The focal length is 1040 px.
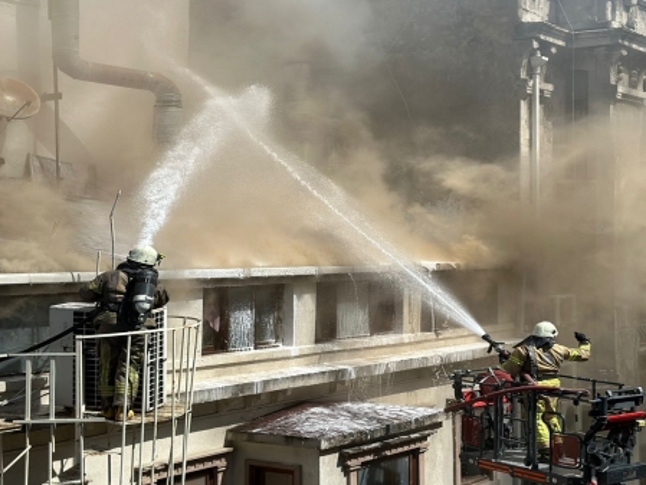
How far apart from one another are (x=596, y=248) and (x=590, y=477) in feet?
30.7

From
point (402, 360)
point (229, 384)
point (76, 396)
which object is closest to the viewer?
point (76, 396)

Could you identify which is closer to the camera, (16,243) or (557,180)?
(16,243)

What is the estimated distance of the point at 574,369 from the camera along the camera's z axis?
19.1 meters

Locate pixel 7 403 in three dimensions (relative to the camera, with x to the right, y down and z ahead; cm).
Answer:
(-290, 148, 959)

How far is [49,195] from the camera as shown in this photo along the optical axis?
16.4m

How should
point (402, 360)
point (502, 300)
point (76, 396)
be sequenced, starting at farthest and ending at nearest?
point (502, 300) → point (402, 360) → point (76, 396)

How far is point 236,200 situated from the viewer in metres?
17.0

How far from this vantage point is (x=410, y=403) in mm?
15259

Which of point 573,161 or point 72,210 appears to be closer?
point 72,210

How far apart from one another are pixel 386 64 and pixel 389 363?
8.10m

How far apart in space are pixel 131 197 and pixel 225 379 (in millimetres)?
5237

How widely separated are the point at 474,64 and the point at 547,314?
4803 millimetres

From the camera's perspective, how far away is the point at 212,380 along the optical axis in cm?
1218

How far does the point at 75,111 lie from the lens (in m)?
18.6

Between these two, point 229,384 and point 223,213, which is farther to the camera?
point 223,213

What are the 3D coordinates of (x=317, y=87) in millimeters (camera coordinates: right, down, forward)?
(-117, -3159, 21157)

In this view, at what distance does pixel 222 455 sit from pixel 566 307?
926 cm

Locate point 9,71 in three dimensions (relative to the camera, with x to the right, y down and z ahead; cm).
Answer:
(-526, -287, 1745)

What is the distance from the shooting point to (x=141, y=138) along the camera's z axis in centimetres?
1940

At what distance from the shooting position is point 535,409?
36.3ft

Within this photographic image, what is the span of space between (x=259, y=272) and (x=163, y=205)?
4.11m

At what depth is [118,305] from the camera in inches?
371
